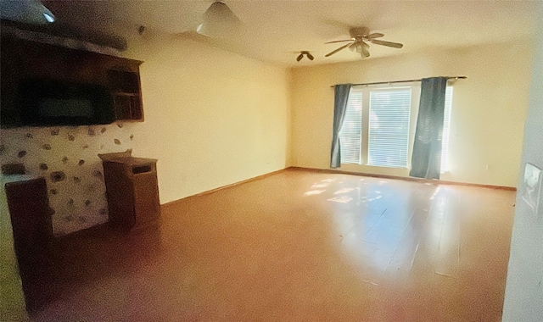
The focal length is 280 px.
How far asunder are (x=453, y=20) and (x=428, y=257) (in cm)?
286

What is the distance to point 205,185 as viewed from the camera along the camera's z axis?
469 cm

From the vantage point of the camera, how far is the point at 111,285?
2.16m

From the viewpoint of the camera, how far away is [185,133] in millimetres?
4254

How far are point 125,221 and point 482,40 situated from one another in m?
5.69

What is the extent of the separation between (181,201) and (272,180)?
6.66ft

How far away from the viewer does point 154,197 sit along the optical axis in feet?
10.7

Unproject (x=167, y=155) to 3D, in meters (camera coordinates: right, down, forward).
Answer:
(-1.50, -0.08, 4.02)

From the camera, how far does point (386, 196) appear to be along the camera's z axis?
4438mm

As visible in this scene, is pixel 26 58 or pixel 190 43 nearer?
pixel 26 58

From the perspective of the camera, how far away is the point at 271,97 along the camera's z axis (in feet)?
19.9

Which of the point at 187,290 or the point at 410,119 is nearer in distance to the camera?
the point at 187,290

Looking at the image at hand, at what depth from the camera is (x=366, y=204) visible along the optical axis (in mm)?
4008

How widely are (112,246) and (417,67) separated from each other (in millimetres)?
5556

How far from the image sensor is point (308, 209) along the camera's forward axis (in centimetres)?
383

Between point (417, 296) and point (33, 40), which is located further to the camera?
point (33, 40)

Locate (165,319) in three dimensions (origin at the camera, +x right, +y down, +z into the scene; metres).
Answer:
(-0.68, 1.01, 1.79)

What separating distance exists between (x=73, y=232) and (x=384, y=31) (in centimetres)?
464

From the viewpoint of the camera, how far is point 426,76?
512 cm

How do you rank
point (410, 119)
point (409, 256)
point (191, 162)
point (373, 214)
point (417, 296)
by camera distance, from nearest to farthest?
point (417, 296) → point (409, 256) → point (373, 214) → point (191, 162) → point (410, 119)

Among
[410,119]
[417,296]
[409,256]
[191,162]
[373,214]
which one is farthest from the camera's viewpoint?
[410,119]

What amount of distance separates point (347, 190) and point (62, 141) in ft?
13.3

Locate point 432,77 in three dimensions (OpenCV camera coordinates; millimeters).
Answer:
(2898, -1506, 5031)
